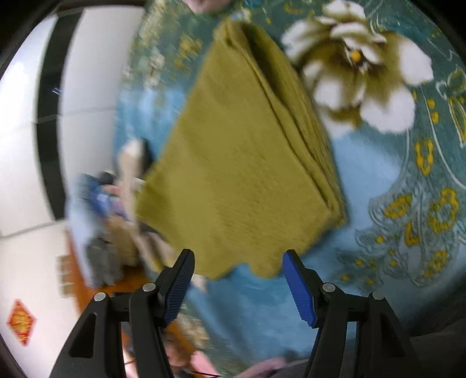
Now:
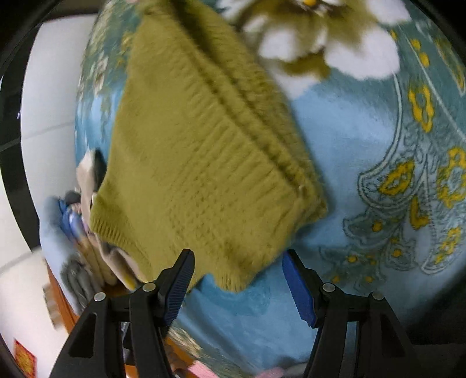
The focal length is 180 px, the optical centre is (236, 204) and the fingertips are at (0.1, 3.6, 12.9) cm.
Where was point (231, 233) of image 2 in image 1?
[275, 230]
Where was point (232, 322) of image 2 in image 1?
[249, 311]
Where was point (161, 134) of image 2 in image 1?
[225, 144]
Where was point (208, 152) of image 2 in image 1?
[266, 167]
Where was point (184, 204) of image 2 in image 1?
[237, 203]
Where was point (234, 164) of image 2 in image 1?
[286, 180]
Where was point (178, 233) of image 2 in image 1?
[226, 227]
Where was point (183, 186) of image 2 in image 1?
[239, 189]
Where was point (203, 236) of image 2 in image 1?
[250, 231]
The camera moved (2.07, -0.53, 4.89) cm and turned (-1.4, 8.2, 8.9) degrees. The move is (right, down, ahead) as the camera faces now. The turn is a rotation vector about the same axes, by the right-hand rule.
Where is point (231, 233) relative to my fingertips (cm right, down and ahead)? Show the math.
Same point in image 1: (275, 230)
Lens distortion: small
With the camera's turn undone = (275, 230) rotated by (1.4, -8.2, -8.9) degrees = (252, 221)
Disparity in x = 252 − 231 = 21 px
Pixels from centre = 252 − 236 = 16 px
Depth = (focal length × move right − pixels from centre × move ahead) ÷ disparity = (180 × 2.07 − 16 × 4.89) ÷ 21 = (372.6 − 78.24) ÷ 21 = 294.36 ÷ 21 = 14.0 cm
Right of the camera = (x − centre x) × depth ÷ focal length = (231 − 236) × 14.0 ÷ 180 = -0.4 cm
Down from the camera = (y − centre y) × depth ÷ focal length = (233 − 204) × 14.0 ÷ 180 = 2.3 cm
Offset = (right, down, depth) − fingertips = (-0.4, 2.3, 14.0) − (0.1, 3.6, 12.9) = (-0.5, -1.3, 1.1) cm
Between the fingers? maybe
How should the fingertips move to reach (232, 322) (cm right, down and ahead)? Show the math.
Same point in image 1: (249, 311)
Lens distortion: too large to triangulate
Depth by eye ≈ 24.9 cm
Right of the camera ≈ -0.6 cm
Down from the camera ≈ 19.5 cm
Offset = (right, down, depth) − fingertips = (-0.6, 19.5, 24.9) − (0.1, 3.6, 12.9) = (-0.7, 15.9, 12.0) cm
Between the fingers? no
